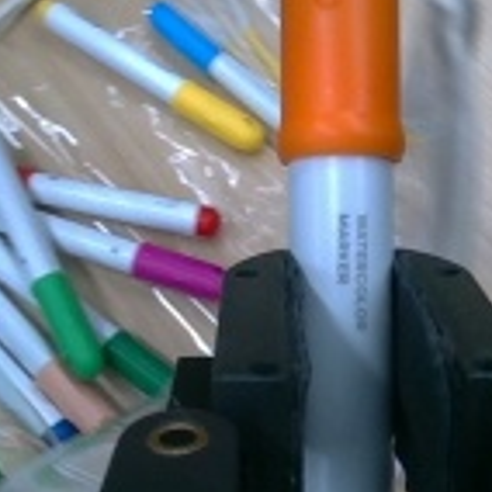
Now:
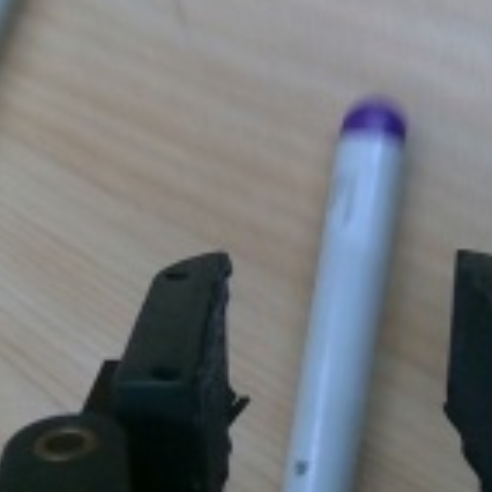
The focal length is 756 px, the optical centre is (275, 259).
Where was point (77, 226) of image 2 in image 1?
hidden
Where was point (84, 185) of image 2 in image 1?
out of view
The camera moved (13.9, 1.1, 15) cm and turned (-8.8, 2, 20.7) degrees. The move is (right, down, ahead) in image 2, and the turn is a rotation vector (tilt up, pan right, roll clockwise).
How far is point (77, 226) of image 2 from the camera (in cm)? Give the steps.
Match in image 1: hidden, so can't triangulate
Estimated depth ≈ 17.7 cm
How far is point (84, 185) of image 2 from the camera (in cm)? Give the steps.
Match in image 1: out of view, so can't triangulate
Estimated depth ≈ 17.8 cm
